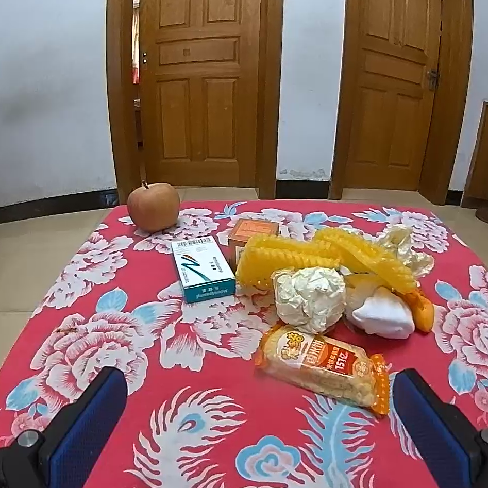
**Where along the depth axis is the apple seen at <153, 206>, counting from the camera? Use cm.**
Looks like 37.0cm.

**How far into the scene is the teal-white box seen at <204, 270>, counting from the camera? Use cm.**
Depth: 29.9cm.

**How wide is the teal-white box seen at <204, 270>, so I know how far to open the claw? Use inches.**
Something like 1.9in.

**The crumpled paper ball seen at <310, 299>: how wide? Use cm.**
Best guess: 5.1cm.

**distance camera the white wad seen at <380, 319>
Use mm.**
It's roughly 226mm from the lens.

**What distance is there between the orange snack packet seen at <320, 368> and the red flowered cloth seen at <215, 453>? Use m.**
That's roughly 0.089m.

